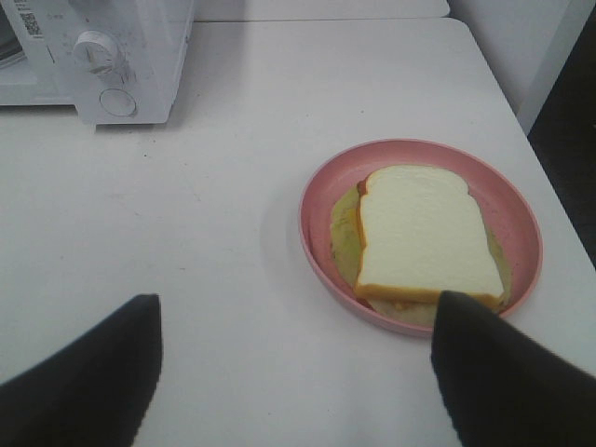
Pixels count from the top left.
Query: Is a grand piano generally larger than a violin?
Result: Yes, a grand piano is much larger than a violin.
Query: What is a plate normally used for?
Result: A plate is normally used for holding and serving food.
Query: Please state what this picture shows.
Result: The picture shows a sandwich-like stack topped with a slice of white bread on a pink plate, resting on a white table near a light-coloured appliance.
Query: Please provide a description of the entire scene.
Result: A white tabletop fills most of the view, with a pink plate holding bread on its right side. Part of a light grey appliance with a round knob is visible at the upper left. Two dark gripper fingers extend into the view from the bottom edge.
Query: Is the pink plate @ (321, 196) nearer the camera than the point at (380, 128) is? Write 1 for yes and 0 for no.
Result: 1
